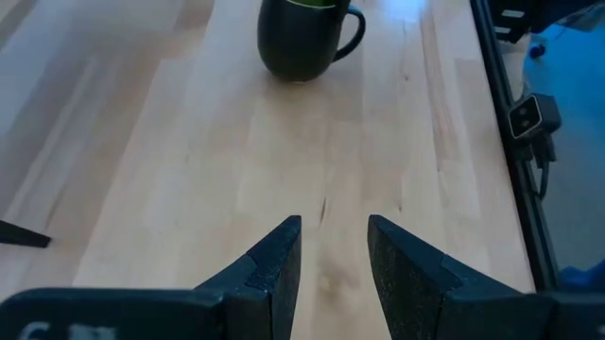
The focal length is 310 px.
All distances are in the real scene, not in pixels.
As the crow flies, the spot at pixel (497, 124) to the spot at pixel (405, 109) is 13 cm.
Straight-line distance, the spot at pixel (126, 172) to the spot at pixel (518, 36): 90 cm.
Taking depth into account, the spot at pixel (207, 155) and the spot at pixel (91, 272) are 17 cm apart.
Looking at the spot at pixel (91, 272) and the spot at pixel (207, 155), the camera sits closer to the spot at pixel (91, 272).
